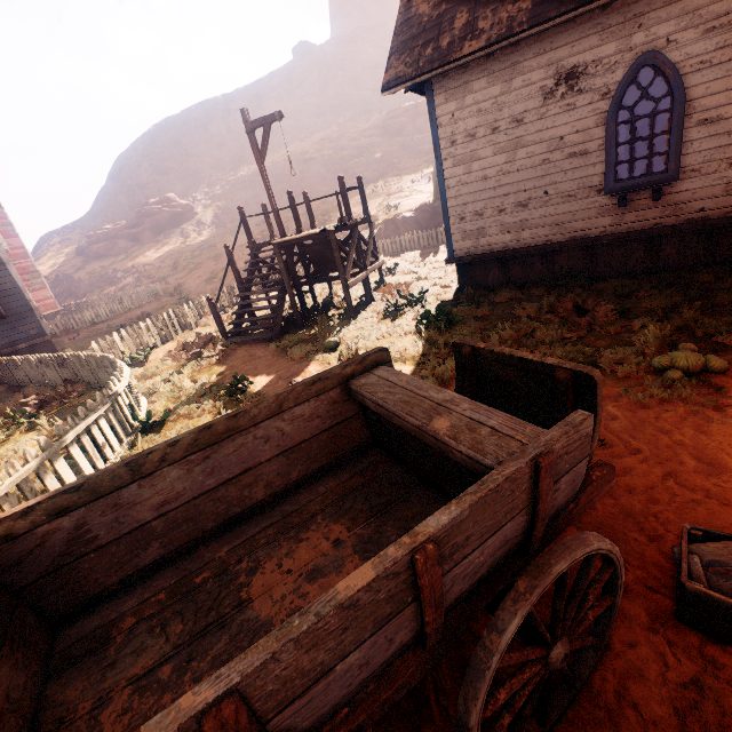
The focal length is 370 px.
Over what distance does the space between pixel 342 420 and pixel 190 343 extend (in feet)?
29.2

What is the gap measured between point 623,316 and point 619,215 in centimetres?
287

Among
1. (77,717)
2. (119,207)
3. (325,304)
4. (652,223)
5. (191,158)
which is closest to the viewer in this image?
(77,717)

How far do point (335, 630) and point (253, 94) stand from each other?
8070 centimetres

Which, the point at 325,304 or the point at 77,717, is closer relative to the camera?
the point at 77,717

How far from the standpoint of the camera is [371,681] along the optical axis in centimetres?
137

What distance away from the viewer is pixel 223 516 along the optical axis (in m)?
2.38

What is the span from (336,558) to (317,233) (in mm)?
8419

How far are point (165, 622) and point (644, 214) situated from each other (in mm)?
9816

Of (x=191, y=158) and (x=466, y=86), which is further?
(x=191, y=158)

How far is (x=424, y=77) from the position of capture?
306 inches

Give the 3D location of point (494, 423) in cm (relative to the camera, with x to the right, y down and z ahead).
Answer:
(64, 29, 183)

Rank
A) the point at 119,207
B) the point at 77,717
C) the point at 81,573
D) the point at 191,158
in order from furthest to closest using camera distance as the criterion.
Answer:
the point at 191,158, the point at 119,207, the point at 81,573, the point at 77,717

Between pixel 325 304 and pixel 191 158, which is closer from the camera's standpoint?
pixel 325 304

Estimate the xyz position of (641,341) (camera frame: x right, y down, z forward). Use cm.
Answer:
(366, -33, 487)

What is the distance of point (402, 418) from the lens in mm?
2158

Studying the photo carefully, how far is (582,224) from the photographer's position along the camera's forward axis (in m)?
8.05

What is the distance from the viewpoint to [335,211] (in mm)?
32281

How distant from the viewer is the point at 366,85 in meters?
59.1

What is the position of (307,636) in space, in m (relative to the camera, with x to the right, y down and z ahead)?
(-0.16, 0.75, 1.02)

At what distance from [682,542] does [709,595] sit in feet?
1.07

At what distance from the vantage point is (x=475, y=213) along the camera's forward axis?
352 inches

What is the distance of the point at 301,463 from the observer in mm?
2619
